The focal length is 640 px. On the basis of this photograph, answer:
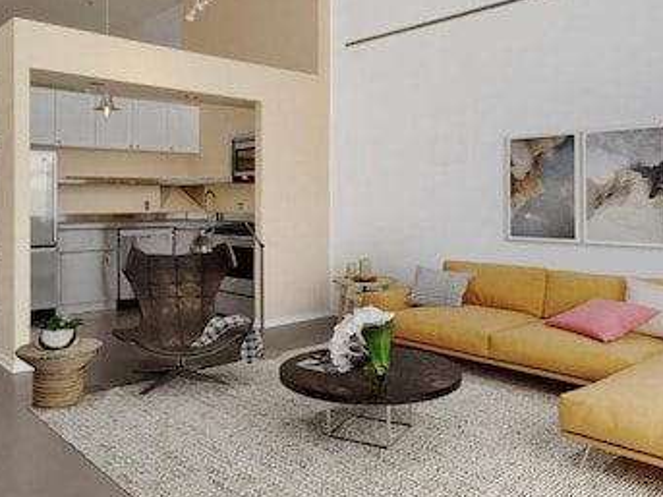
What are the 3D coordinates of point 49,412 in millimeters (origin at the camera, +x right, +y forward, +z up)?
(-1620, 3606, -938)

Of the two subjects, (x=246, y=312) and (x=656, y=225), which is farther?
(x=246, y=312)

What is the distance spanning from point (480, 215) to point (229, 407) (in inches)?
109

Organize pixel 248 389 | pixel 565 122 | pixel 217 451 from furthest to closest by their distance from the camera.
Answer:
pixel 565 122
pixel 248 389
pixel 217 451

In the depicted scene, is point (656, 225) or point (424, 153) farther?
point (424, 153)

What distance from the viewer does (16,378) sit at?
4.26m

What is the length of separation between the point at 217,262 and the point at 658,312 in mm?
2844

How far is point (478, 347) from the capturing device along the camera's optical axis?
14.1ft

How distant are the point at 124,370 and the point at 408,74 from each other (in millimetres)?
3587

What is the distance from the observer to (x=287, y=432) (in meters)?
3.39

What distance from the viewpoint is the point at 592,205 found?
4.76m

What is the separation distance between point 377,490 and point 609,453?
1.19 m

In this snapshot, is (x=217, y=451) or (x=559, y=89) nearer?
(x=217, y=451)

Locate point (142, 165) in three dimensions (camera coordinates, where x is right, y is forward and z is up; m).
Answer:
(-2.52, 8.25, 1.11)

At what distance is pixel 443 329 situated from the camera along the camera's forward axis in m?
4.50

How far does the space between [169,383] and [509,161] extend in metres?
3.13

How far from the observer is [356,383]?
3172mm

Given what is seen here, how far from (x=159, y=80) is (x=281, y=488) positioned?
143 inches

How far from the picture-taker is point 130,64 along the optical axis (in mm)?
4961

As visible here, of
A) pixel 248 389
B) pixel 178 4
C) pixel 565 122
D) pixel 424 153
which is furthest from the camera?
pixel 178 4

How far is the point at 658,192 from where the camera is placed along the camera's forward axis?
4417mm

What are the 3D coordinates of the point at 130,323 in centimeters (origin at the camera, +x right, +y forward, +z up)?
(-196, 613, -73)

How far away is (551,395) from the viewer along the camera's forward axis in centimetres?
410
